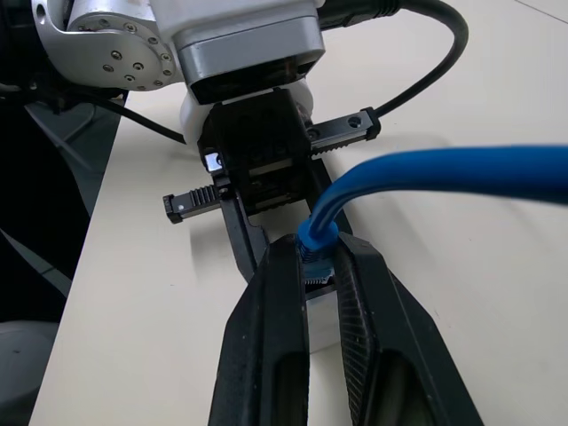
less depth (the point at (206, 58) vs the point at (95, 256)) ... The point at (206, 58).
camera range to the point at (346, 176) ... 6 cm.
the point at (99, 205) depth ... 24 cm.
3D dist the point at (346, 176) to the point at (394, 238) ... 14 cm.
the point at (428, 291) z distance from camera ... 17 cm.
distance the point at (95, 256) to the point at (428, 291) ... 19 cm.
